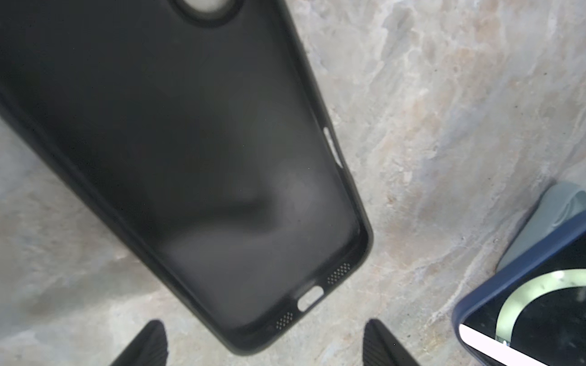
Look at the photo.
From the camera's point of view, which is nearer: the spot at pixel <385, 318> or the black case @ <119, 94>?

the black case @ <119, 94>

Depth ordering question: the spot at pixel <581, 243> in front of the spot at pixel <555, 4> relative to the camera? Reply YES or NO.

YES

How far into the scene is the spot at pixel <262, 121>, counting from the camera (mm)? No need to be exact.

102 mm

